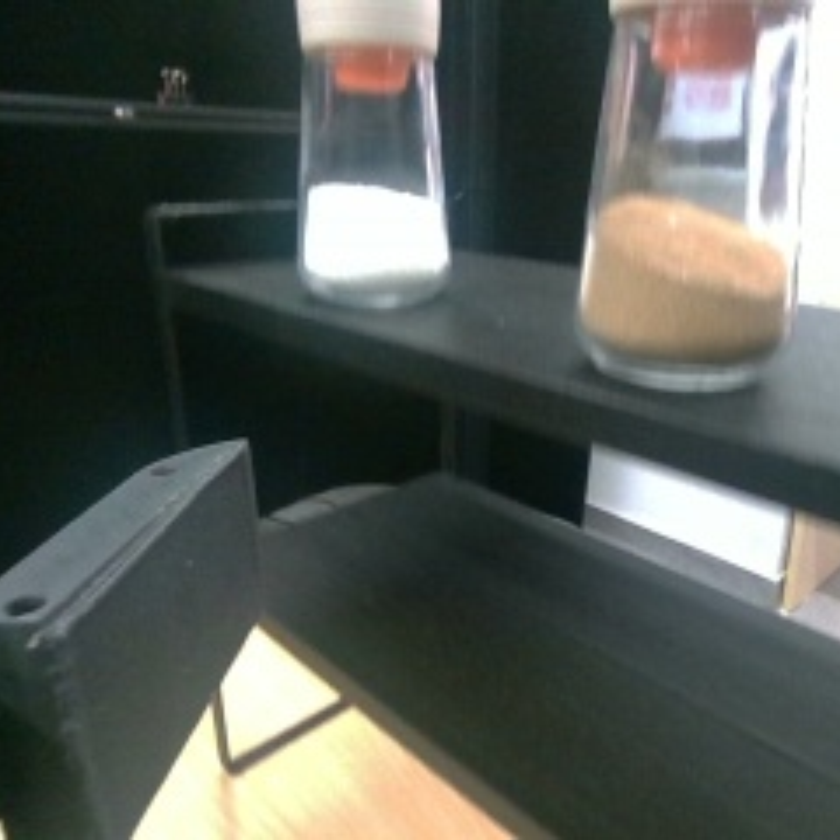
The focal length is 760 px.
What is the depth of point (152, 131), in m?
1.256
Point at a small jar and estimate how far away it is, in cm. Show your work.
Location: (694, 197)
Endpoints: (594, 189), (797, 198)
Apparent span = sqrt((797 - 594)^2 + (198 - 189)^2) = 203 px
Actual span: about 6.0 cm
Depth = focal length * actual span / apparent span = 760 * 6.0 / 203 = 22.5 cm
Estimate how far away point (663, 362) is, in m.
0.231
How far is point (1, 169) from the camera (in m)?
1.126
